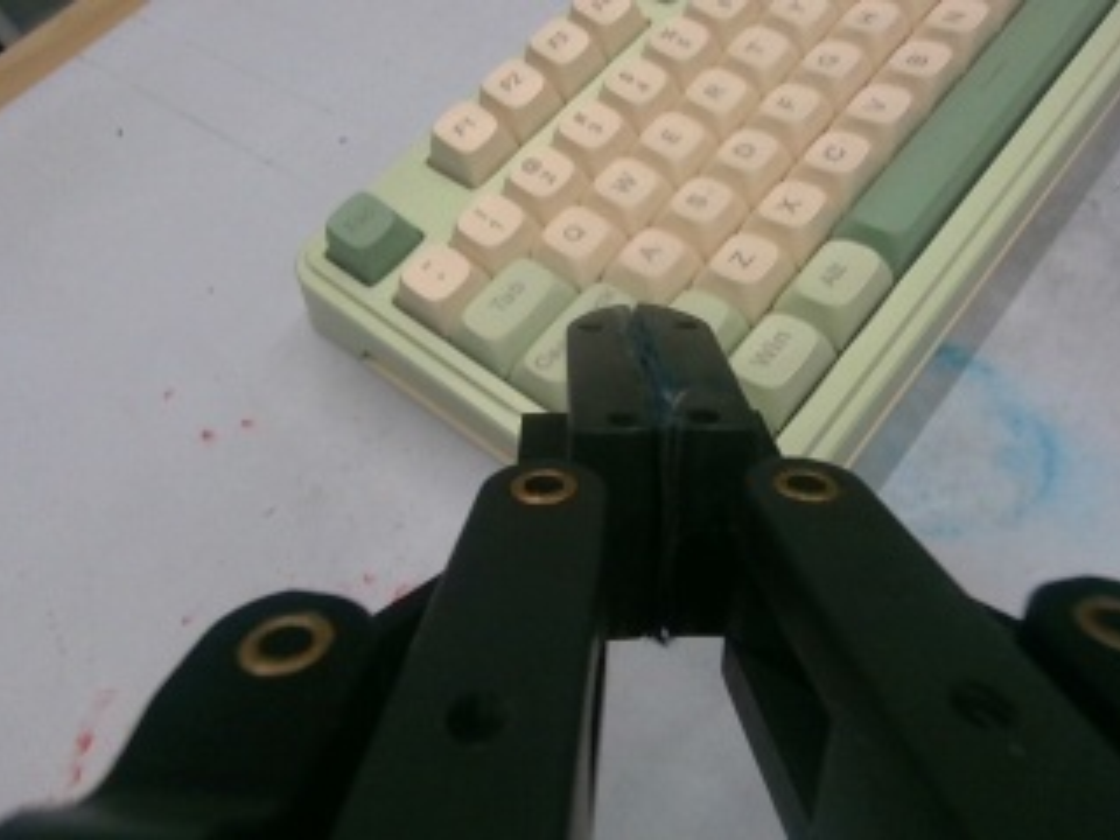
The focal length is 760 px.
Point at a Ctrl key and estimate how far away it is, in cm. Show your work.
Position in the image: (372, 236)
Opposite edges: (339, 264), (391, 212)
Span in pixels = √((391 − 339)² + (264 − 212)²) = 74 px
Real span ≈ 1.8 cm
Distance = focal length × real span ÷ span in pixels = 760 × 1.8 ÷ 74 = 18.5 cm
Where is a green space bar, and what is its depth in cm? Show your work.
Position in the image: (904, 208)
Opposite edges: (946, 98), (1004, 143)
Span in pixels = √((1004 − 946)² + (143 − 98)²) = 73 px
Real span ≈ 1.7 cm
Distance = focal length × real span ÷ span in pixels = 760 × 1.7 ÷ 73 = 17.7 cm
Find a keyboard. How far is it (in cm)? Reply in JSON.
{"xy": [775, 166], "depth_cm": 18.2}
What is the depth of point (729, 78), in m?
0.197
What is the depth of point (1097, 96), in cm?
18.6
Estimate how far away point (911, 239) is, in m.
0.168
